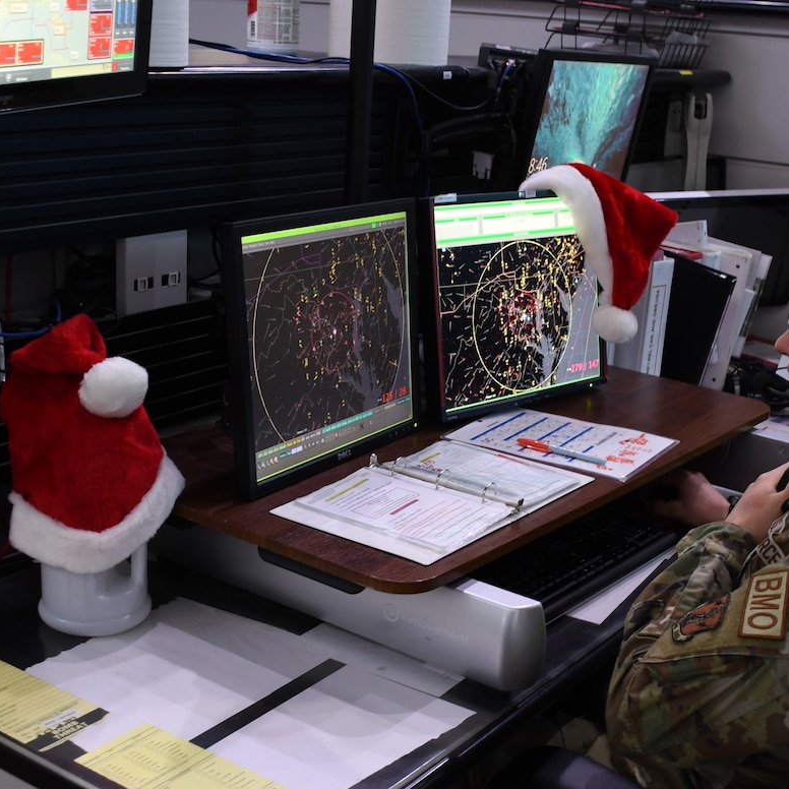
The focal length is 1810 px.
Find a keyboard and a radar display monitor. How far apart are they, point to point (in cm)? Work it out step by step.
Keyboard: at (579, 557), depth ≈ 225.1 cm
Radar display monitor: at (319, 337), depth ≈ 212.4 cm
Offset in the image plane ≈ 41.3 cm
Depth offset = 225.1 - 212.4 = 12.7 cm
Straight-line distance = sqrt(offset in the image plane^2 + depth offset^2) = sqrt(41.3^2 + 12.7^2) = 43.2 cm
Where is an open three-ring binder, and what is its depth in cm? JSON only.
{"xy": [430, 498], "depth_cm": 209.9}
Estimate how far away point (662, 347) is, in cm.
277.7
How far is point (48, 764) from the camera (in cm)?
177.8
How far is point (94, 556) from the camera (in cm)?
193.4
